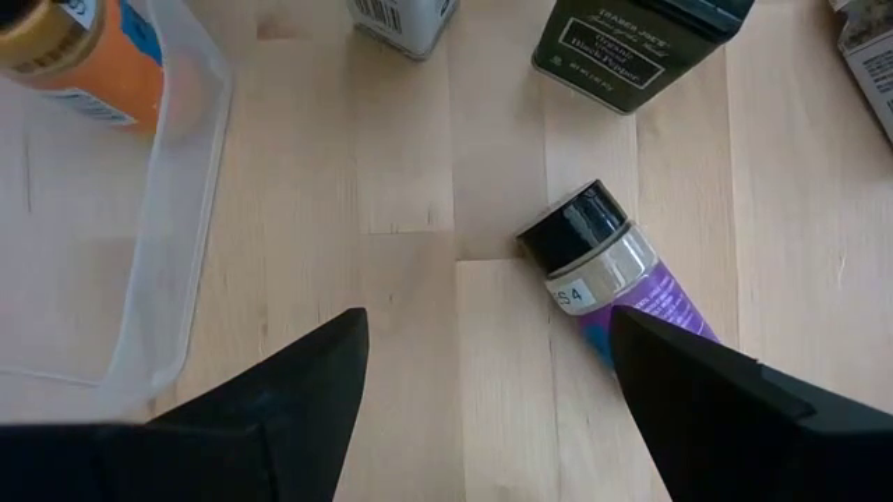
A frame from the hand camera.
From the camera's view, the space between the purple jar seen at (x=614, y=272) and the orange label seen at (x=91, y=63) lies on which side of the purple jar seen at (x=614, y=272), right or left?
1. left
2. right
1
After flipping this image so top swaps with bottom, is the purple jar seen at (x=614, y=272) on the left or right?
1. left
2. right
2
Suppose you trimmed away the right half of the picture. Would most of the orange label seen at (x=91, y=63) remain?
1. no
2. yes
2
